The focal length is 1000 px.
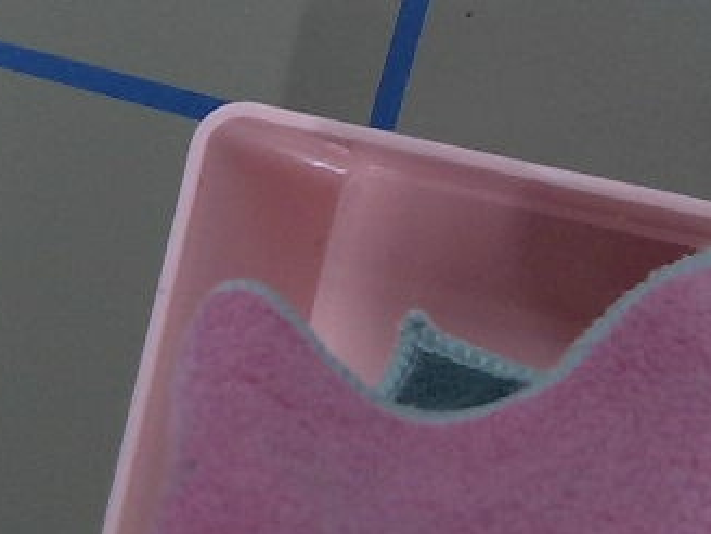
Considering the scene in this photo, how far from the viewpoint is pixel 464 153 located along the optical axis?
25.6cm

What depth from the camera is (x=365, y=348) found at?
367mm

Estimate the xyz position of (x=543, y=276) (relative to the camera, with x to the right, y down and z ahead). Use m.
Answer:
(0.065, 0.004, 0.347)

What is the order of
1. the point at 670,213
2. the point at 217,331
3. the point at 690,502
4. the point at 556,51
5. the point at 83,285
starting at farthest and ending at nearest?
the point at 83,285 → the point at 556,51 → the point at 670,213 → the point at 217,331 → the point at 690,502

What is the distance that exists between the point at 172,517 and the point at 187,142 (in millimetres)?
236

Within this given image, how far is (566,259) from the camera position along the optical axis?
0.345 m

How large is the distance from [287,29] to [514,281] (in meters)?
0.127

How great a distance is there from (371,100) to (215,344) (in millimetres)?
201

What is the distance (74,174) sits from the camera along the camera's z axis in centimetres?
40.3

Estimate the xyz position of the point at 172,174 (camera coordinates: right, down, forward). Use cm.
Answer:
(-7.0, -3.6, 39.1)

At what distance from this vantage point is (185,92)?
0.388 metres

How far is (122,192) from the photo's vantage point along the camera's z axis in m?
0.397

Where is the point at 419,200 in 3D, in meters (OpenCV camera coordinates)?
(0.023, -0.024, 0.359)

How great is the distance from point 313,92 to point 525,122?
8.1cm

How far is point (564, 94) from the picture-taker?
34.6cm

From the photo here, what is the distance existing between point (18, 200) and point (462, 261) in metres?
0.181

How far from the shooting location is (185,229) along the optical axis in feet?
0.897

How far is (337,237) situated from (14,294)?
13.6cm

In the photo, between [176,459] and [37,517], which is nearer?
[176,459]

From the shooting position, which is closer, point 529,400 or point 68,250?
point 529,400

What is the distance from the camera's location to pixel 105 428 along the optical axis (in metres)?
0.402

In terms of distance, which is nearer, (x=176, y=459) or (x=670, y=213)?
(x=176, y=459)

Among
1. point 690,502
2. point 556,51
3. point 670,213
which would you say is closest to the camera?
point 690,502
